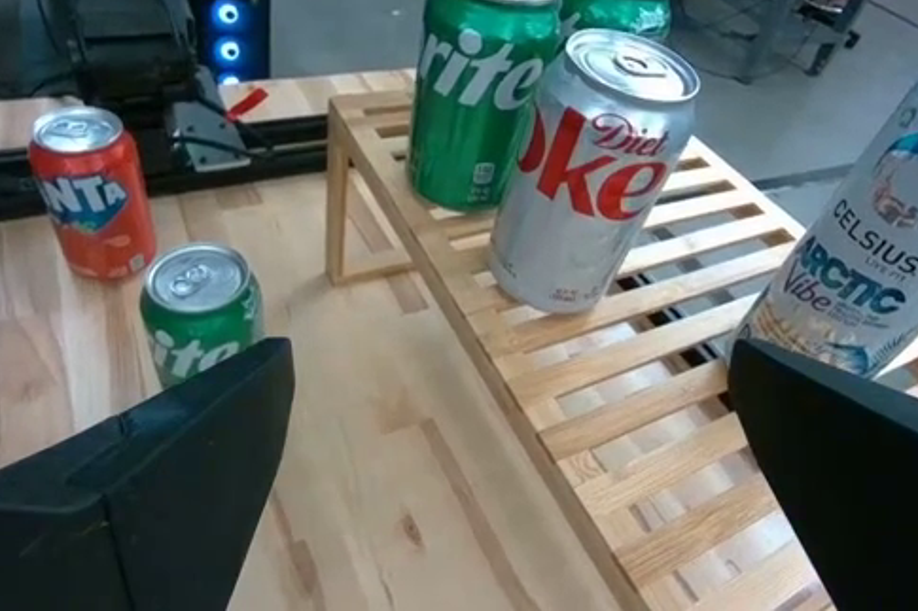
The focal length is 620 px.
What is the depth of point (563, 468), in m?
0.247
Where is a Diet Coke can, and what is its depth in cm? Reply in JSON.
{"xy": [617, 89], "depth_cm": 22.3}
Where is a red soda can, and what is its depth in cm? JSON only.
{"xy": [84, 156], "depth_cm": 40.2}
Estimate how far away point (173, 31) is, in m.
0.480
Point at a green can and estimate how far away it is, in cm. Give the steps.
Location: (201, 297)
Opposite edges: (145, 326), (258, 289)
Span in the image = √((258 - 145)² + (326 - 289)²) = 119 px
True span ≈ 6.2 cm
Depth = focal length · true span / span in the image = 620 · 6.2 / 119 = 32.3 cm
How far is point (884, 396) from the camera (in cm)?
8.1
